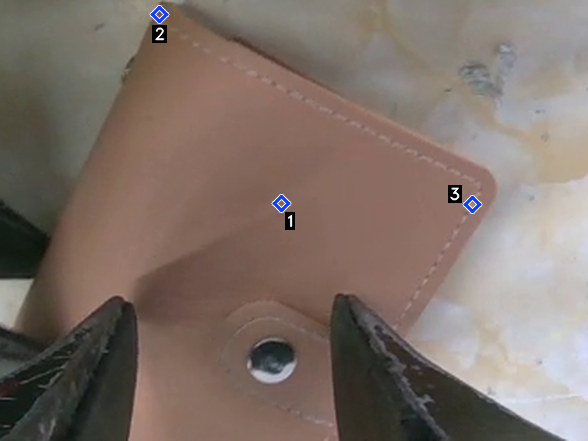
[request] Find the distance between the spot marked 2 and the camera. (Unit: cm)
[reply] 14.2
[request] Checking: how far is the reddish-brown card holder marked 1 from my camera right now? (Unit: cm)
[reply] 14.8
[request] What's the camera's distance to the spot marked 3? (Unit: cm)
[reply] 14.8
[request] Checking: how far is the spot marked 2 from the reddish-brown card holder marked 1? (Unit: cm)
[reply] 4.3
